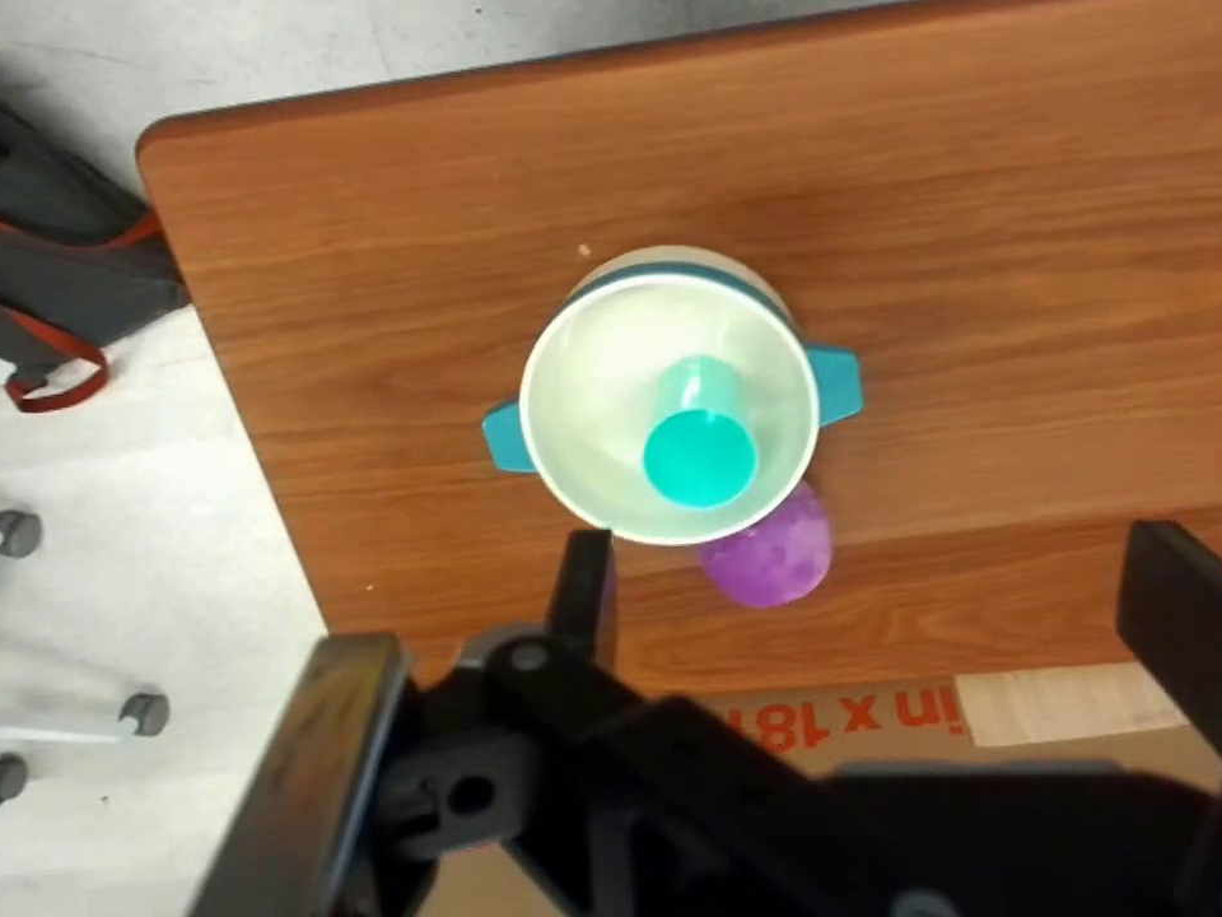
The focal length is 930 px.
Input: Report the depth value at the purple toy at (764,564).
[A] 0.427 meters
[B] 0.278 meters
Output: A
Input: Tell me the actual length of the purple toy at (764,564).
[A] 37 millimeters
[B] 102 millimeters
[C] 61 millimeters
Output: C
